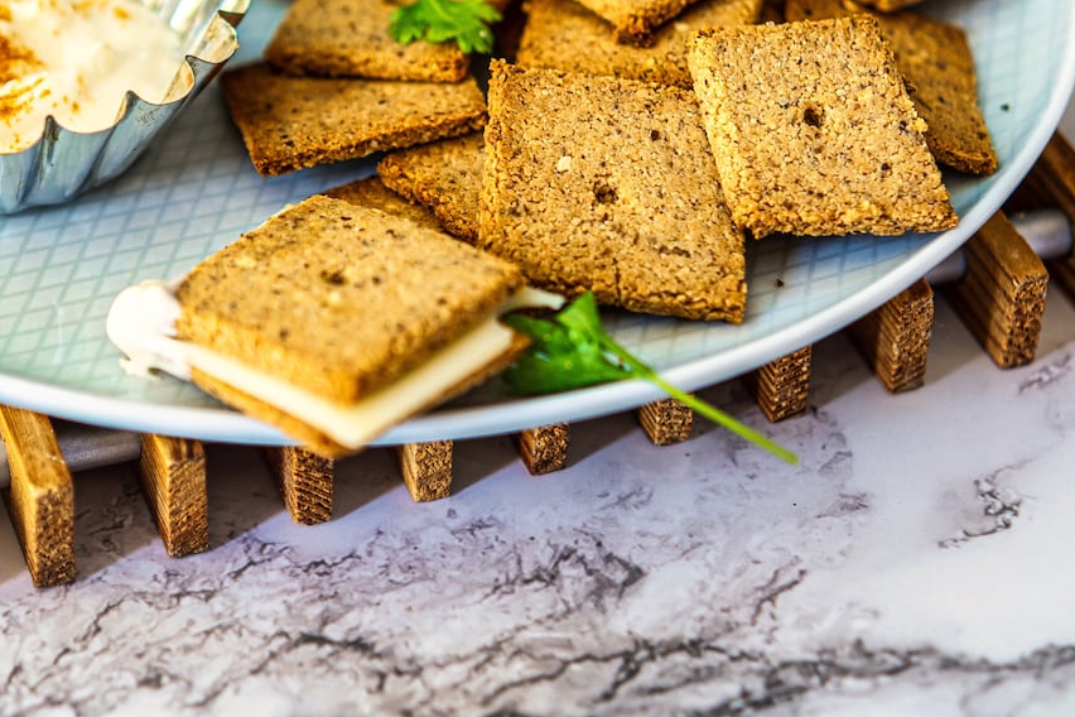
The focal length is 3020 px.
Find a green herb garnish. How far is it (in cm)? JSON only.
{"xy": [597, 360], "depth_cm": 40.0}
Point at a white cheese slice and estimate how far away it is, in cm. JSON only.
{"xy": [322, 414], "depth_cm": 38.9}
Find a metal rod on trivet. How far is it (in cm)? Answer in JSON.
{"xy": [112, 446], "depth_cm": 41.6}
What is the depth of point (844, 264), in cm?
42.2
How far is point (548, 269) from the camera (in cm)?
41.1
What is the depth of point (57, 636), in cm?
40.6
